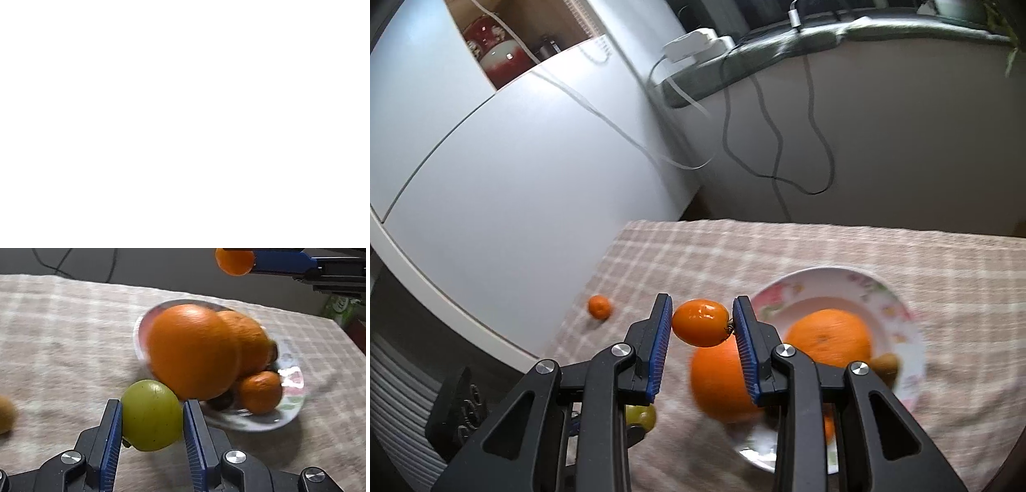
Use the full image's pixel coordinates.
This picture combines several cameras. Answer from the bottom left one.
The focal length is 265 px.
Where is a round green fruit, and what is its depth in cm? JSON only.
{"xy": [152, 415], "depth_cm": 11.4}
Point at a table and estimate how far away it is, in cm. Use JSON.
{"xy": [29, 320], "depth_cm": 26.0}
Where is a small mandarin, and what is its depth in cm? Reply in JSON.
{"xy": [260, 391], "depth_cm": 19.8}
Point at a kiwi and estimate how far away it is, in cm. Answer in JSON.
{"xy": [0, 415], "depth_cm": 15.6}
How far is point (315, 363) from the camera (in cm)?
33.5
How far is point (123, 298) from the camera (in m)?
0.34
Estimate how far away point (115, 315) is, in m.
0.31
